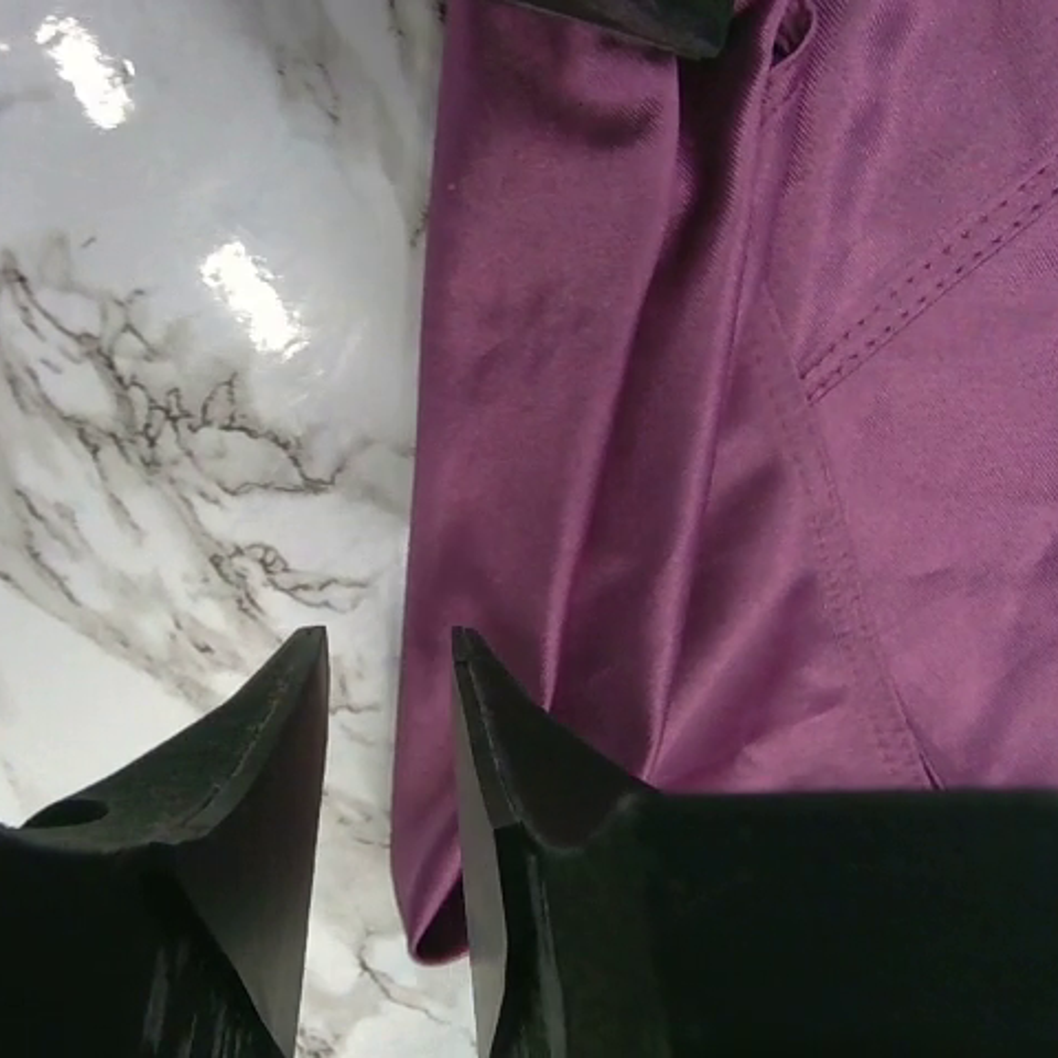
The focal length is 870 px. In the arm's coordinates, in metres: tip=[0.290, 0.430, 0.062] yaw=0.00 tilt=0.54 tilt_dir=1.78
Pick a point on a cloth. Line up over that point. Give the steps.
Cloth: at (772, 428)
Where the gripper would land: (413, 570)
Offset right in the image ≈ 0.070 m
Offset up in the image ≈ 0.031 m
Image right, in the arm's axes = (cos(yaw), sin(yaw)) = (cos(0.00), sin(0.00)) = (1.000, 0.000)
Image up, in the arm's axes = (-sin(yaw), cos(yaw)) = (0.000, 1.000)
Move = offset right × image right + offset up × image up = 0.070 × (1.000, 0.000) + 0.031 × (0.000, 1.000) = (0.070, 0.031) m
New position = tip + move = (0.290, 0.430) + (0.070, 0.031) = (0.360, 0.461) m
Distance to move = √(0.070² + 0.031²) = 0.077 m
Lined up already (within 0.02 m)? 0.077 ≥ 0.02, so no
